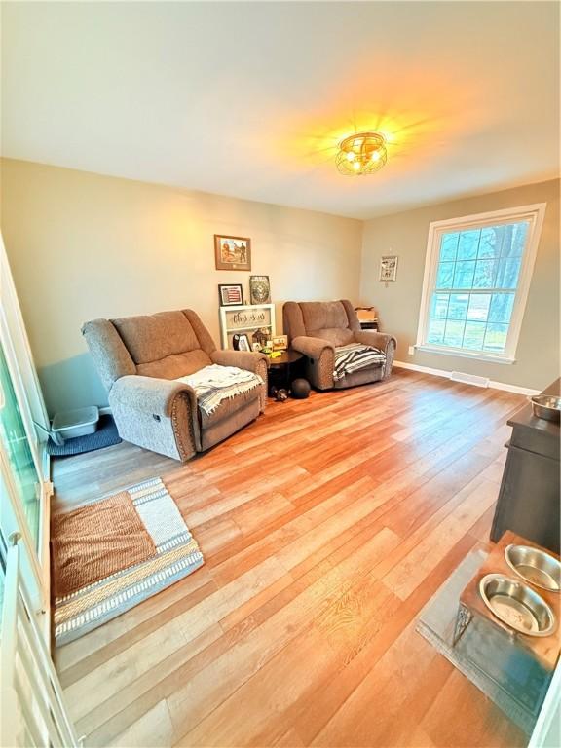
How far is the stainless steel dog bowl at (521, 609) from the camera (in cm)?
100.2
